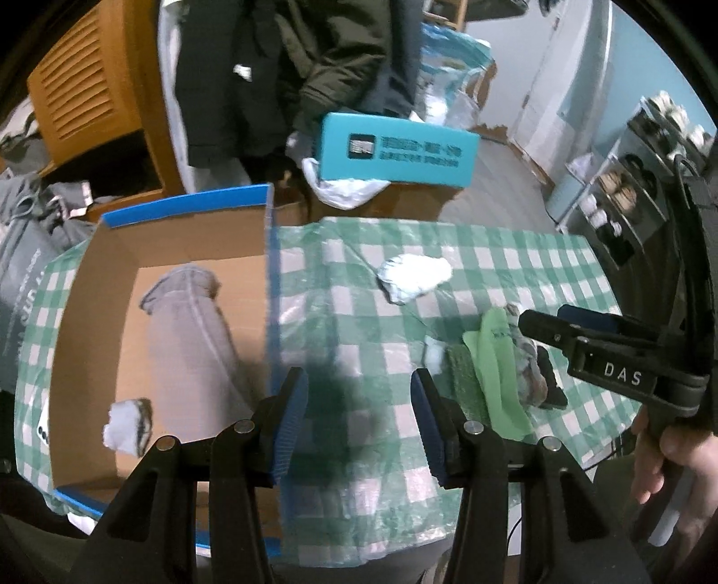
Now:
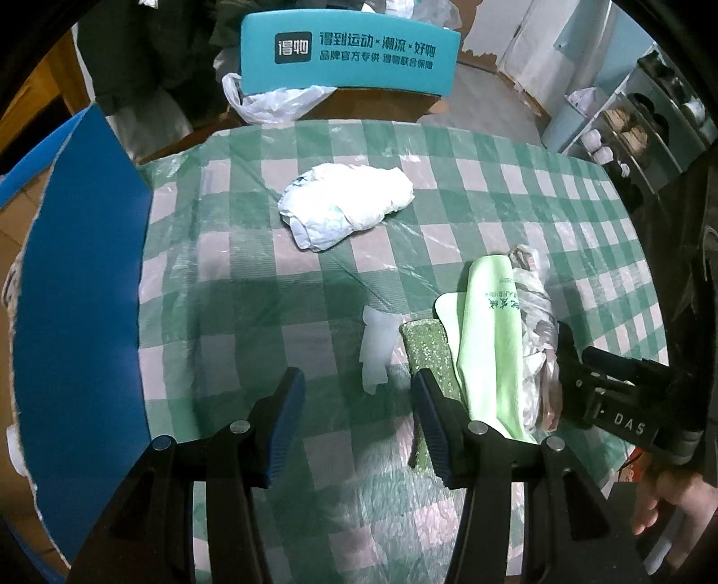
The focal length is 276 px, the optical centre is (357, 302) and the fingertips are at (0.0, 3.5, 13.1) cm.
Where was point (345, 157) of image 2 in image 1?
[410, 246]
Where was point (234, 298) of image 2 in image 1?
[355, 325]
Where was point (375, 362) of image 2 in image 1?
[431, 365]
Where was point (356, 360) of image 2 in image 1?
[422, 364]
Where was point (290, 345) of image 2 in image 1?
[387, 353]
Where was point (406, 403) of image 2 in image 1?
[447, 390]
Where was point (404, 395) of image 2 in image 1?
[446, 385]
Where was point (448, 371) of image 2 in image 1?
[471, 372]
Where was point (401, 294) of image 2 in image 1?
[444, 330]
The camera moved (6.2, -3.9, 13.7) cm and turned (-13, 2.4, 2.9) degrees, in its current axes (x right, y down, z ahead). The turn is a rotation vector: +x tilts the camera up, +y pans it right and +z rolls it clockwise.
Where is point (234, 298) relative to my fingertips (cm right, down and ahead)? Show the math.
In image 1: (355, 325)
Lens distortion: too large to triangulate
Depth by eye ≈ 15.8 cm
Right of the camera ≈ -7.5 cm
Down from the camera ≈ -0.3 cm
From the fingertips = (right, down, depth) − fingertips = (-7.5, -0.3, 15.8) − (0.0, 3.5, 13.1) = (-7.5, -3.8, 2.7) cm
Is that point where the fingertips would close? no
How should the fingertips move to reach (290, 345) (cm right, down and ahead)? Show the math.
In image 1: (387, 353)
Lens distortion: small
Corrected for the turn = (387, 353) rotated by (13, -2.4, -2.9) degrees = (376, 288)
Disparity in x = 376 − 290 = 86 px
Pixels from centre = 376 − 357 = 19 px
Depth = (focal length × move right − pixels from centre × move ahead) / disparity = (276 × 6.2 − 19 × 13.7) / 86 = (1711.2 − 260.3) / 86 = 1450.9 / 86 = 16.9 cm
Right of the camera ≈ -4.3 cm
Down from the camera ≈ 2.7 cm
From the fingertips = (right, down, depth) − fingertips = (-4.3, 2.7, 16.9) − (0.0, 3.5, 13.1) = (-4.3, -0.8, 3.8) cm
Is that point where the fingertips would close? no
